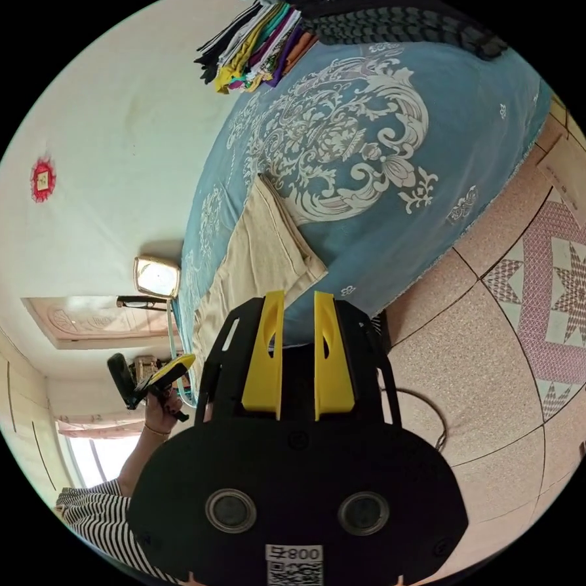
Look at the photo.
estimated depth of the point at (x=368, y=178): 0.16 meters
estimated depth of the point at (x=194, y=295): 0.76 meters
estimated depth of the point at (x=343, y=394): 0.06 meters
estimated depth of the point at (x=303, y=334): 0.34 meters
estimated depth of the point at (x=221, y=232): 0.47 meters
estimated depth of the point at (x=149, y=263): 1.00 meters
